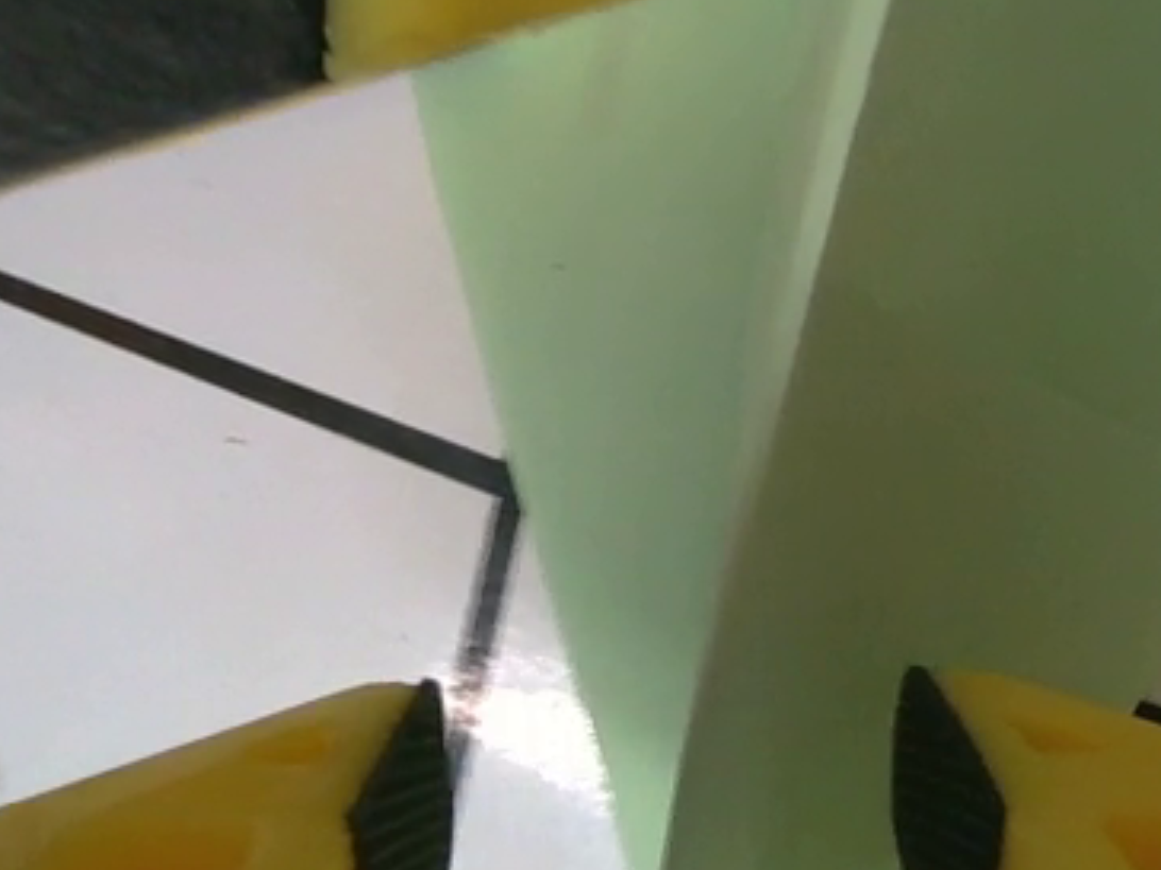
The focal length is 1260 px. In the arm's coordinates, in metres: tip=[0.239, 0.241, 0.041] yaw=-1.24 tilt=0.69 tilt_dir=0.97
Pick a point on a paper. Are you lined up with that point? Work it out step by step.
Paper: at (1159, 141)
Spot straight below the gripper: (818, 657)
Offset right in the image ≈ 0.033 m
Offset up in the image ≈ 0.046 m
Image right, in the arm's axes = (cos(yaw), sin(yaw)) = (cos(-1.24), sin(-1.24)) = (0.325, -0.946)
Image up, in the arm's axes = (-sin(yaw), cos(yaw)) = (0.946, 0.325)
Move = offset right × image right + offset up × image up = 0.033 × (0.325, -0.946) + 0.046 × (0.946, 0.325) = (0.054, -0.016) m
Goal = tip + move = (0.239, 0.241) + (0.054, -0.016) = (0.293, 0.225) m
Length of the move = √(0.054² + (-0.016)²) = 0.056 m
Lined up (within 0.02 m)? 0.056 ≥ 0.02, so no
